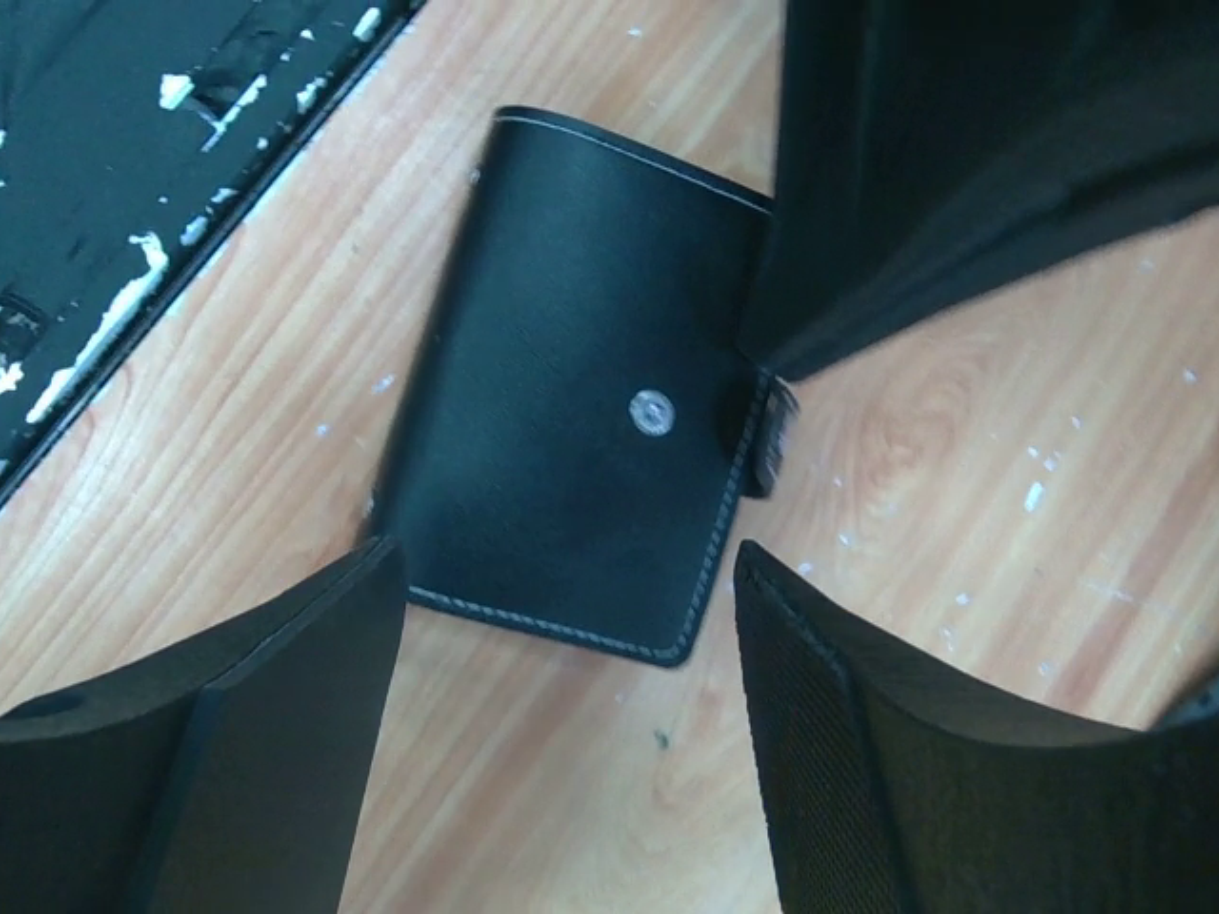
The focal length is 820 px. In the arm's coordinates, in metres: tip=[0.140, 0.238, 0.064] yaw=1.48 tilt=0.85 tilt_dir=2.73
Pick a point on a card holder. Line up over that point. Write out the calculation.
Card holder: at (562, 484)
Going straight down, the gripper lands at: (525, 538)
Error right in the picture ≈ 0.008 m
Error up in the picture ≈ 0.011 m
Picture right, in the arm's axes = (cos(yaw), sin(yaw)) = (cos(1.48), sin(1.48)) = (0.091, 0.996)
Picture up, in the arm's axes = (-sin(yaw), cos(yaw)) = (-0.996, 0.091)
Move = error right × picture right + error up × picture up = 0.008 × (0.091, 0.996) + 0.011 × (-0.996, 0.091) = (-0.010, 0.009) m
New position = tip + move = (0.140, 0.238) + (-0.010, 0.009) = (0.130, 0.247) m
Distance to move = √((-0.010)² + 0.009²) = 0.013 m
Lined up already (within 0.02 m)? 0.013 < 0.02, so yes
